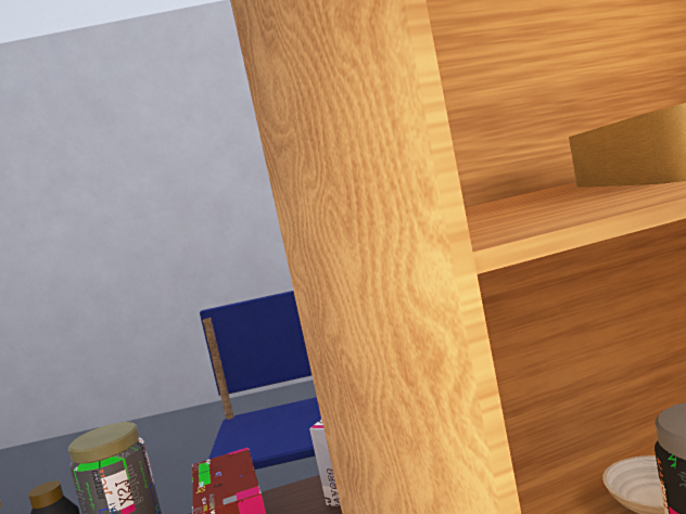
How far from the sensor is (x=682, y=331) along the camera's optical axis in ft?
2.042

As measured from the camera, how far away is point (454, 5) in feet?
1.722

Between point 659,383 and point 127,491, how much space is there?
1.861 ft

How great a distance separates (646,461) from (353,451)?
0.314m

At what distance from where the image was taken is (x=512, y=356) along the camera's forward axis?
0.555m

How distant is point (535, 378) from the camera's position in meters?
0.564

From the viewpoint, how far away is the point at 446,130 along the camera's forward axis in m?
0.207

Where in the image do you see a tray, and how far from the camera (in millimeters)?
(675, 142), 327 millimeters

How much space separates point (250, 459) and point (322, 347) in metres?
0.256

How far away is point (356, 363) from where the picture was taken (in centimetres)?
35.6

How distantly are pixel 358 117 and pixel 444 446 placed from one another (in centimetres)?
15.5

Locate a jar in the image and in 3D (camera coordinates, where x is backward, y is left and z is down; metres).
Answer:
(118, 495), at (-0.553, 0.222, 0.235)

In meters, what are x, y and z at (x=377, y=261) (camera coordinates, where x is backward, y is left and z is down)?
(-0.283, -0.017, 0.002)

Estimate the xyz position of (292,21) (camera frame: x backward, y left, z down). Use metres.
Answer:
(-0.322, 0.029, -0.135)

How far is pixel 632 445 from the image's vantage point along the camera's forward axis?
0.605 metres

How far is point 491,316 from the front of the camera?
0.546 metres
